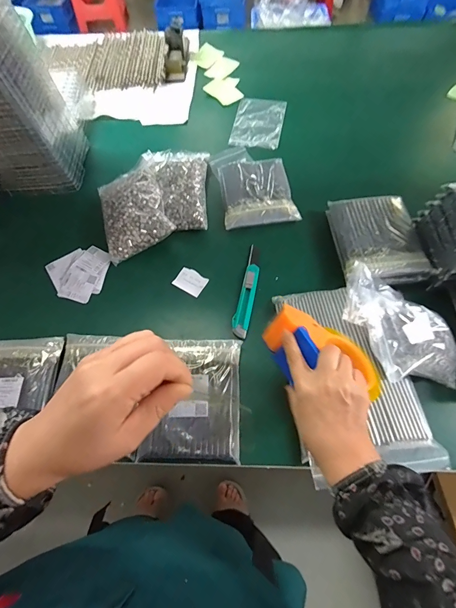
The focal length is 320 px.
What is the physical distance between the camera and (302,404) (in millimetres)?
337

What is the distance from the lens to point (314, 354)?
356 millimetres

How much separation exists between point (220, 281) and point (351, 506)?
0.512 meters

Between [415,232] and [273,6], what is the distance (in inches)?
49.37

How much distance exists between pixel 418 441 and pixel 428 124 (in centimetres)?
102.2

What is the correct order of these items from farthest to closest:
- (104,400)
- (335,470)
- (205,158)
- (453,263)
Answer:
(205,158), (453,263), (335,470), (104,400)

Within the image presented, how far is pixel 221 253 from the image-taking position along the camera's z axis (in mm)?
699

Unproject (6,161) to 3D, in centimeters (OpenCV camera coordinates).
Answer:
(-46.7, -30.0, 68.5)

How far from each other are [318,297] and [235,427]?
0.844 feet

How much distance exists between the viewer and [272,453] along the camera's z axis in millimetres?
496

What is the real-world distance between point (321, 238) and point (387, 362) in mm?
313

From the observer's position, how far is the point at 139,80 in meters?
0.917

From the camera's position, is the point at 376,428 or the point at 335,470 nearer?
the point at 335,470

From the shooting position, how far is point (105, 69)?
36.86 inches

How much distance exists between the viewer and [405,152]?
1.008m

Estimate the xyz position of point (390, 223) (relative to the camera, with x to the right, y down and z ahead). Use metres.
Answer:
(0.309, -0.153, 0.617)

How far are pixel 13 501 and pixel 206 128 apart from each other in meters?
0.882

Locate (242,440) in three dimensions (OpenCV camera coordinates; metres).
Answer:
(0.024, 0.221, 0.526)

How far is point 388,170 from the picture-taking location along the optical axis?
97.3 centimetres

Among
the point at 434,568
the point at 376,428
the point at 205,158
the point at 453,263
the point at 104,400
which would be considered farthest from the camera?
the point at 205,158

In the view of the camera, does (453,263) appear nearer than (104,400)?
No

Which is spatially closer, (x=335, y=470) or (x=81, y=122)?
(x=335, y=470)

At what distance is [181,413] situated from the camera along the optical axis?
48.3cm
